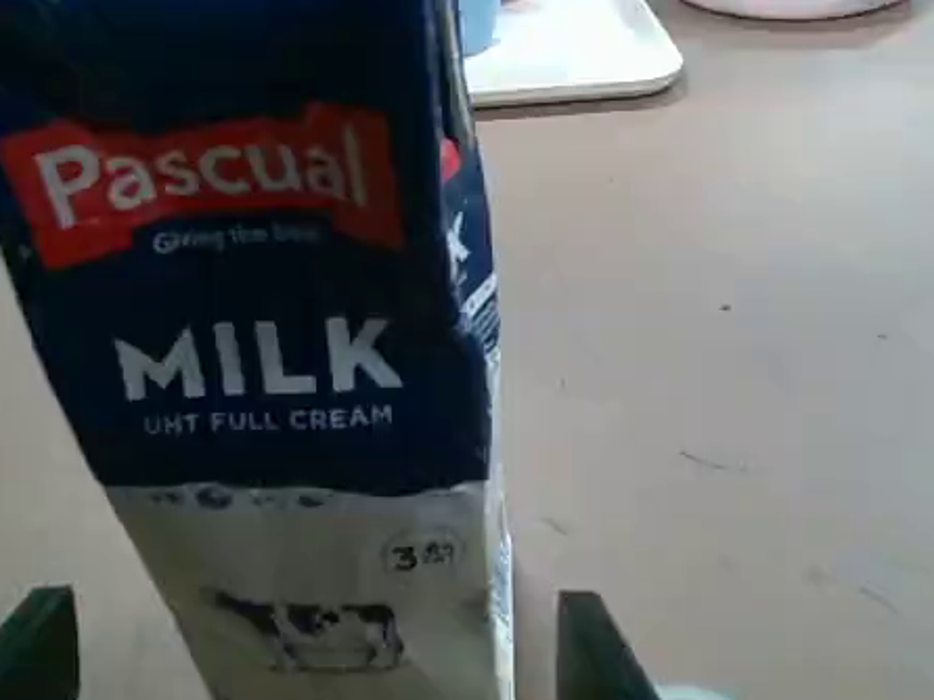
What lateral offset separates the toppled milk carton located at <202, 118> from the gripper's fingertips (inches)? Use a full sentence. Taken left-right from the claw, the toppled milk carton located at <202, 118> is located 0.5 in to the left.
In the gripper's own coordinates, how far up or down is the toppled milk carton located at <202, 118> from its approach axis (inches)? Use a full sentence. Relative to where the jaws point in the wrist view, the toppled milk carton located at <202, 118> is 3.3 in up.
